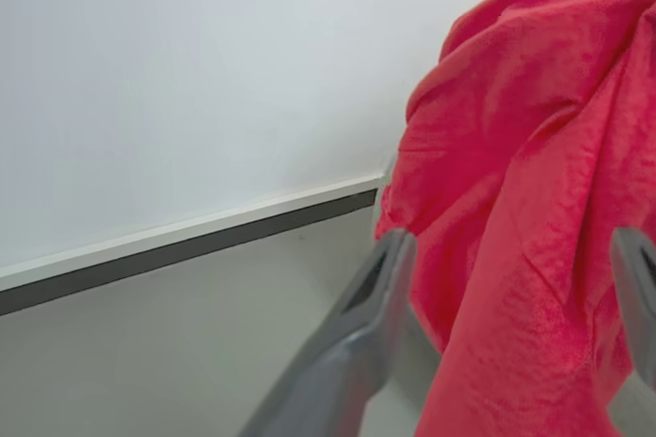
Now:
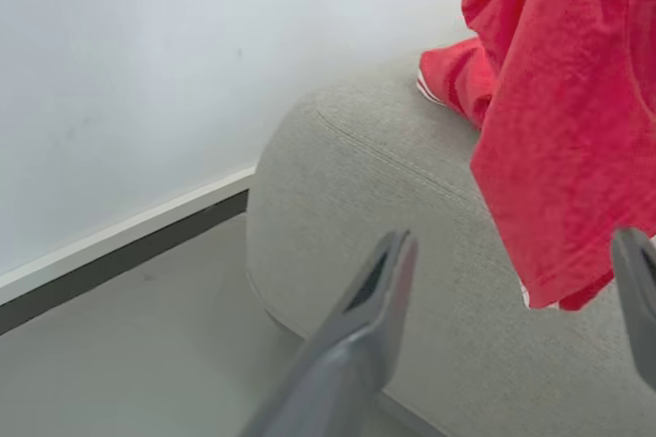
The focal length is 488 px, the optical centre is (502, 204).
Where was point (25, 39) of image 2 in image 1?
[264, 64]
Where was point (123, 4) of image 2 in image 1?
[324, 47]
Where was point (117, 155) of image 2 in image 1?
[301, 147]
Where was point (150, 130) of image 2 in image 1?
[325, 133]
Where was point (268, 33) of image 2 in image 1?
[417, 73]
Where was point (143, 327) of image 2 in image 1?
[293, 272]
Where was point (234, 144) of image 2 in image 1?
[379, 152]
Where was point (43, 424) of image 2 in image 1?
[219, 319]
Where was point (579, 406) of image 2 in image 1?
hidden
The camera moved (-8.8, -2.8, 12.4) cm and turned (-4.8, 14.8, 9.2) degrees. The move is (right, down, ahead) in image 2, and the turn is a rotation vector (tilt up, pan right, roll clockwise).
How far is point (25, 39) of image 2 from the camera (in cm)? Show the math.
Same point in image 1: (264, 64)
Lens distortion: too large to triangulate
Estimated depth ≈ 39.2 cm
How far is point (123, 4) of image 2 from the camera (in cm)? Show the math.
Same point in image 1: (324, 47)
Lens distortion: too large to triangulate
Estimated depth ≈ 45.1 cm
